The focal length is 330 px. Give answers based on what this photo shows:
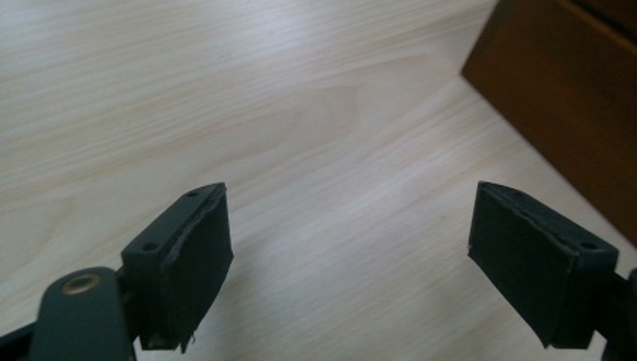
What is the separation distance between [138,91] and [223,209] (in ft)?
0.331

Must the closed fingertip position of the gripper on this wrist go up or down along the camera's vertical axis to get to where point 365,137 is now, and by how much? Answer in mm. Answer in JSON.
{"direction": "up", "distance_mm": 26}

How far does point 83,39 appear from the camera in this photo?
165 mm

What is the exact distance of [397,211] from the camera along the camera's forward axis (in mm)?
128

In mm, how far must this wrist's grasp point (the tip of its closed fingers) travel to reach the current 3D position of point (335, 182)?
21

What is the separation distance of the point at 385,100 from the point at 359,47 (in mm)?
37

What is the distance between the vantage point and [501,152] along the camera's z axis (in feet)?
0.469

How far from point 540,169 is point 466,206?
0.132 ft

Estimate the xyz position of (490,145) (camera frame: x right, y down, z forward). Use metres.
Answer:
(0.077, -0.016, 0.145)

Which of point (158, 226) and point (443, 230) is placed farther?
point (443, 230)

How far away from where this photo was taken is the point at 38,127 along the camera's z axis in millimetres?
139

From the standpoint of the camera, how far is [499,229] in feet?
0.264

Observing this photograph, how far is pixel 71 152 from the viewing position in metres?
0.134

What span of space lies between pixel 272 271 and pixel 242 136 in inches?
2.38

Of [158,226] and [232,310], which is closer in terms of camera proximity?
[158,226]

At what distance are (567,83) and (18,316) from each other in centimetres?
20.4

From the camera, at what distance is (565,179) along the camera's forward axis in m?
0.136

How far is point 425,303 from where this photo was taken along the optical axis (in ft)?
0.367

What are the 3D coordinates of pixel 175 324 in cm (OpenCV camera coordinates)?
(-2.8, 2.8, 6.2)

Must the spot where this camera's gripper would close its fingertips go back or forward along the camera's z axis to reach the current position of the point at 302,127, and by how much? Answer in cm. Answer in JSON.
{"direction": "forward", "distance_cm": 3.2}

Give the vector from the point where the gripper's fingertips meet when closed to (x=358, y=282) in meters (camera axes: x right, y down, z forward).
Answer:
(0.004, 0.028, 0.001)

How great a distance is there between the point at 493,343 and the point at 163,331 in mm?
101

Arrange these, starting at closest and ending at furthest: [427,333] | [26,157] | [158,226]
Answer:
1. [158,226]
2. [427,333]
3. [26,157]

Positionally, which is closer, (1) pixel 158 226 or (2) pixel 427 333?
(1) pixel 158 226

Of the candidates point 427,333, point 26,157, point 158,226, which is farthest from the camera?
point 26,157

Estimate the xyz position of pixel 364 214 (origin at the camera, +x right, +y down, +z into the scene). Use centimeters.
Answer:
(1.8, 1.3, 12.7)

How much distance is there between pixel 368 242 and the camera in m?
0.121
